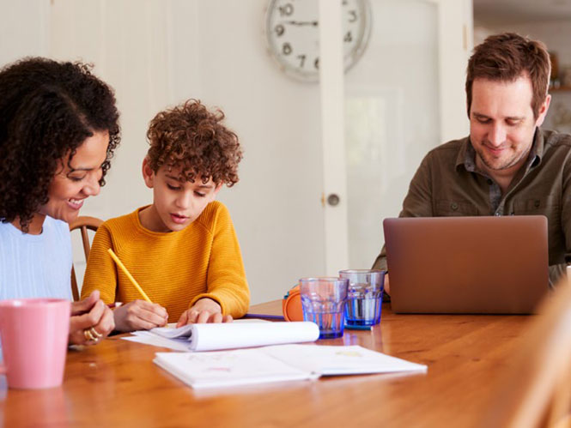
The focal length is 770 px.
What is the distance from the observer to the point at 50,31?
11.0 feet

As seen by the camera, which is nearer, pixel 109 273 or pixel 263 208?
pixel 109 273

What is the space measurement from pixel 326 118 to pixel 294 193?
1.89 ft

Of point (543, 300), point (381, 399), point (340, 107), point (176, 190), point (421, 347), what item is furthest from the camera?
point (340, 107)

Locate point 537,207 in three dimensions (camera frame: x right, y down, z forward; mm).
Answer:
(598, -14, 1840)

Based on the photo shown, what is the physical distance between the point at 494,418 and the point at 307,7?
364cm

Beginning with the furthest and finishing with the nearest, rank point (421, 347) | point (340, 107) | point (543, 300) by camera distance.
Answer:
point (340, 107) > point (543, 300) > point (421, 347)

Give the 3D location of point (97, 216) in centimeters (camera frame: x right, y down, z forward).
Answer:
(-86, 1, 351)

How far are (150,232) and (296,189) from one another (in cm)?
231

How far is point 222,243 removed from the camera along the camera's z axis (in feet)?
5.66

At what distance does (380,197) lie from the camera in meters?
3.61

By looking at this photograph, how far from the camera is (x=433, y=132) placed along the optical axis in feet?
11.4

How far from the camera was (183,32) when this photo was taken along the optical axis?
4.09 m

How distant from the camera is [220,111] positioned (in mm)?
1732

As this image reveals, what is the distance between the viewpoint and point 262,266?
402cm

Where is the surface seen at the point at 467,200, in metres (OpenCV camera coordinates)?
(0.46, -0.03, 1.95)

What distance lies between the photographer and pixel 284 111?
394 cm

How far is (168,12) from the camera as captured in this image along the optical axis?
401 centimetres

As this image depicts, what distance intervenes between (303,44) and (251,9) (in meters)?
0.37

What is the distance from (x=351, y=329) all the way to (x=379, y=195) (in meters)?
2.37

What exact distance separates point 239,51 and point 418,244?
2821 mm

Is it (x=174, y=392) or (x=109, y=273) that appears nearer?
(x=174, y=392)

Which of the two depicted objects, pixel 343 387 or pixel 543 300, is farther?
pixel 543 300
